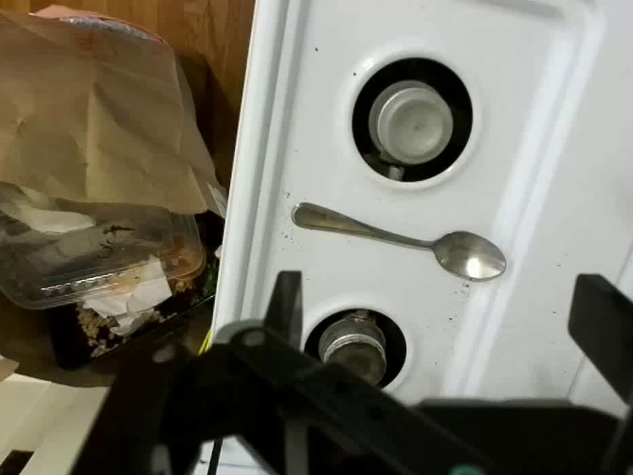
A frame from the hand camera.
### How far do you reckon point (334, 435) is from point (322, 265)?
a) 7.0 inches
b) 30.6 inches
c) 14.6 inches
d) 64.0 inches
c)

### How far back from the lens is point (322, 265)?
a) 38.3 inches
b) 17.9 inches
b)

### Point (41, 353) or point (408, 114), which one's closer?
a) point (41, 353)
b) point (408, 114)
b)

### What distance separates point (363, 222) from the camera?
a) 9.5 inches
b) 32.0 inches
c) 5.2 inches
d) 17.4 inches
d)

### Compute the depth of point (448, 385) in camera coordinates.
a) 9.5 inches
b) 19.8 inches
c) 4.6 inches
b)

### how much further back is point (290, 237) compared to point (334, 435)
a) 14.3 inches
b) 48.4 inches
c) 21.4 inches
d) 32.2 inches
a)

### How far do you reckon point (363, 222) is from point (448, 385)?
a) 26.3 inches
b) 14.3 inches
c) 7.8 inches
c)

